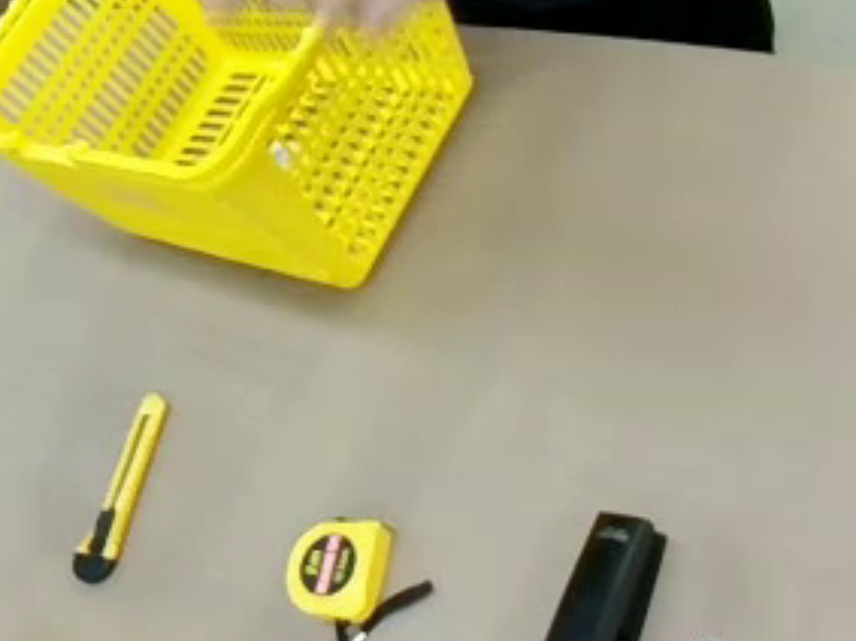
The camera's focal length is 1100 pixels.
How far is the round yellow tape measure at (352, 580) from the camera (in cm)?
66.8
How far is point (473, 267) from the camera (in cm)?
72.0
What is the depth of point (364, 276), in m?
0.742
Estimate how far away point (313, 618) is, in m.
0.650
